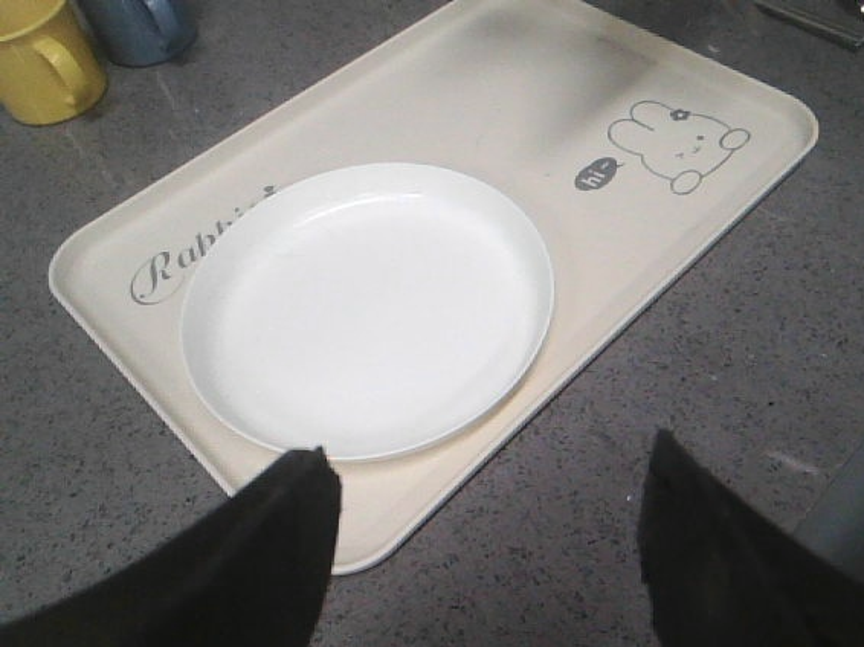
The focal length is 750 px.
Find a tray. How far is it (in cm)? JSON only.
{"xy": [632, 145], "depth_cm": 44.6}
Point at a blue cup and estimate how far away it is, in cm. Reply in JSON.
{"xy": [141, 31], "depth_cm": 50.8}
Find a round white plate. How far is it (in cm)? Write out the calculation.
Pixel: (371, 309)
Opposite edges: (183, 311), (551, 311)
Span in pixels = 551 − 183 = 368 px
Real span ≈ 18.2 cm
Depth = focal length × real span ÷ span in pixels = 750 × 18.2 ÷ 368 = 37.1 cm
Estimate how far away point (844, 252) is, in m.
0.390
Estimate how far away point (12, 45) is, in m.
0.449
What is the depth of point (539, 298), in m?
0.370
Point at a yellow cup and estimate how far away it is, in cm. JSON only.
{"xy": [52, 77], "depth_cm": 47.0}
